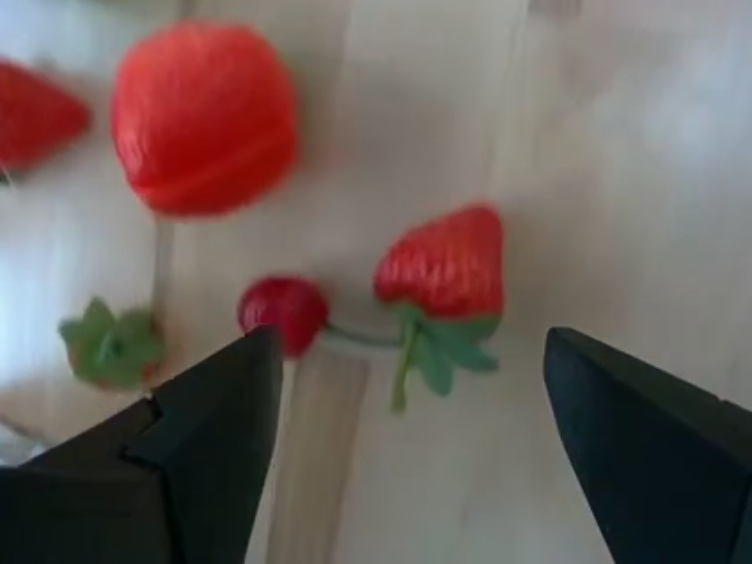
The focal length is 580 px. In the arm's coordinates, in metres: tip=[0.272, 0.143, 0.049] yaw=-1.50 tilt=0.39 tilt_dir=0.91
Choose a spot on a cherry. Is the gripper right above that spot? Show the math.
Cherry: pixel (282, 311)
Where the gripper would land: (433, 328)
Gap right in the image ≈ -0.040 m
Gap up in the image ≈ 0.000 m
Image right, in the arm's axes = (cos(yaw), sin(yaw)) = (cos(-1.50), sin(-1.50)) = (0.071, -0.997)
Image up, in the arm's axes = (-sin(yaw), cos(yaw)) = (0.997, 0.071)
Move = gap right * image right + gap up * image up = -0.040 * (0.071, -0.997) + 0.000 * (0.997, 0.071) = (-0.003, 0.040) m
New position = tip + move = (0.272, 0.143) + (-0.003, 0.040) = (0.269, 0.183) m
Length of the move = sqrt((-0.003)^2 + 0.040^2) = 0.040 m
Lined up (within 0.02 m)? 0.040 >= 0.02, so no
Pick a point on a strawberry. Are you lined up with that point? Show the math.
Strawberry: pixel (447, 263)
Where the gripper would land: (433, 328)
Gap right in the image ≈ 0.003 m
Gap up in the image ≈ 0.015 m
Image right, in the arm's axes = (cos(yaw), sin(yaw)) = (cos(-1.50), sin(-1.50)) = (0.071, -0.997)
Image up, in the arm's axes = (-sin(yaw), cos(yaw)) = (0.997, 0.071)
Move = gap right * image right + gap up * image up = 0.003 * (0.071, -0.997) + 0.015 * (0.997, 0.071) = (0.015, -0.002) m
New position = tip + move = (0.272, 0.143) + (0.015, -0.002) = (0.287, 0.141) m
Length of the move = sqrt(0.015^2 + (-0.002)^2) = 0.015 m
Lined up (within 0.02 m)? 0.015 < 0.02, so yes
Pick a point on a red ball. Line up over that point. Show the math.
Red ball: pixel (203, 117)
Where the gripper would land: (433, 328)
Gap right in the image ≈ -0.048 m
Gap up in the image ≈ 0.046 m
Image right, in the arm's axes = (cos(yaw), sin(yaw)) = (cos(-1.50), sin(-1.50)) = (0.071, -0.997)
Image up, in the arm's axes = (-sin(yaw), cos(yaw)) = (0.997, 0.071)
Move = gap right * image right + gap up * image up = -0.048 * (0.071, -0.997) + 0.046 * (0.997, 0.071) = (0.042, 0.051) m
New position = tip + move = (0.272, 0.143) + (0.042, 0.051) = (0.314, 0.194) m
Length of the move = sqrt(0.042^2 + 0.051^2) = 0.066 m
Lined up to begin with (within 0.02 m)? 0.066 >= 0.02, so no
